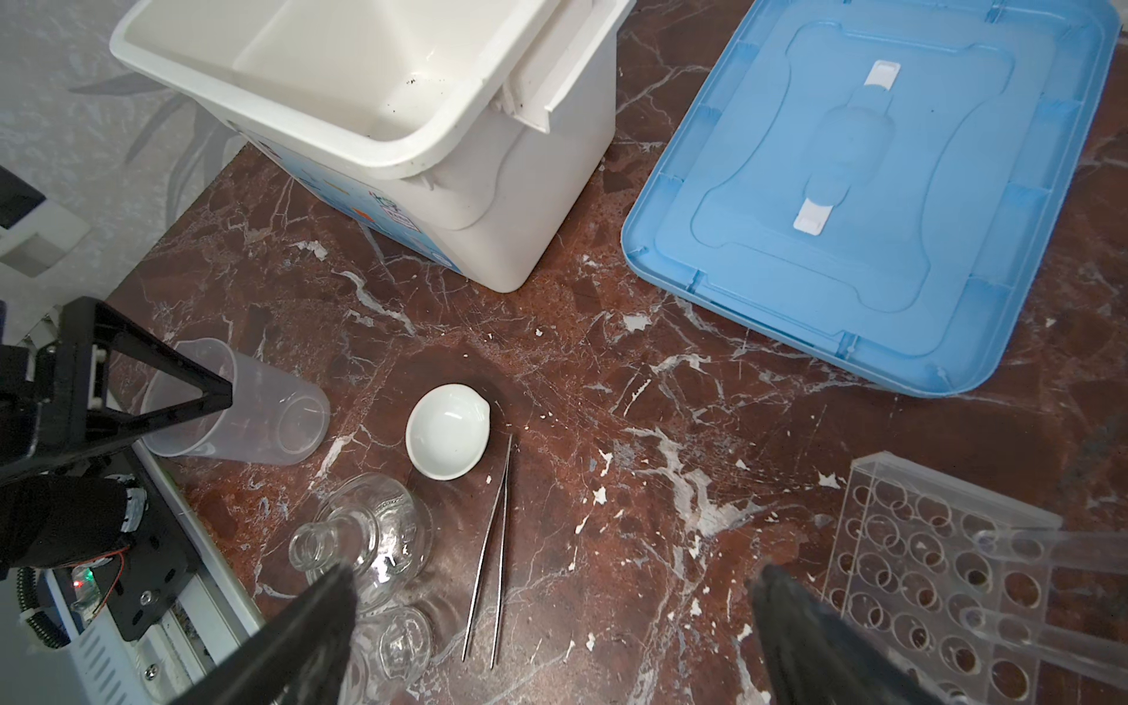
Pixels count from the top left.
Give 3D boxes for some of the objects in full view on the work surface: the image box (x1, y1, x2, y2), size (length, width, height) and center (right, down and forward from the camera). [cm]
- white ceramic bowl: [406, 384, 490, 481]; [6.4, 5.9, 2.1]; [-8.5, 5.7, 30.1] cm

